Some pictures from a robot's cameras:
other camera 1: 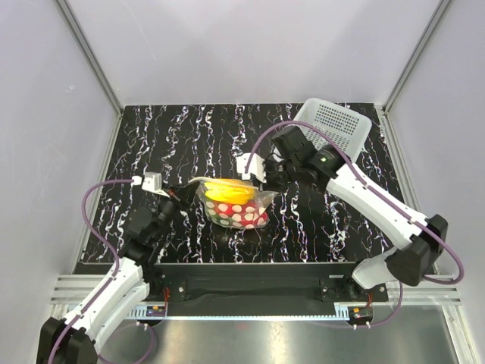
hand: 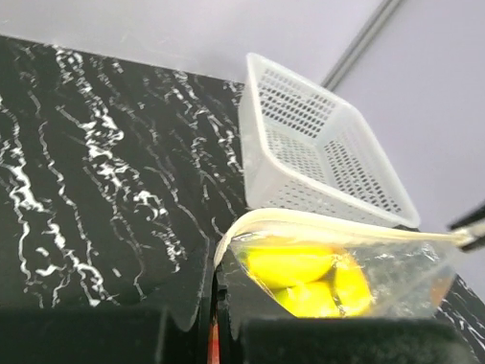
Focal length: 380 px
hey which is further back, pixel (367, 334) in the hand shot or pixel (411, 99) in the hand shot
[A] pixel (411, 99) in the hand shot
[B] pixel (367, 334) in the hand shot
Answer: A
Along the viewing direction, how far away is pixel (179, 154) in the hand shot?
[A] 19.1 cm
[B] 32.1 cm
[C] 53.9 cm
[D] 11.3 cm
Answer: C
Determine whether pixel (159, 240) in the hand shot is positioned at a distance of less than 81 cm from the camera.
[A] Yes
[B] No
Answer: A
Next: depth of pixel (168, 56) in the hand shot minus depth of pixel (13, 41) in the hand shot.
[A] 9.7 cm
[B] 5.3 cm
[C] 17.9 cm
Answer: C
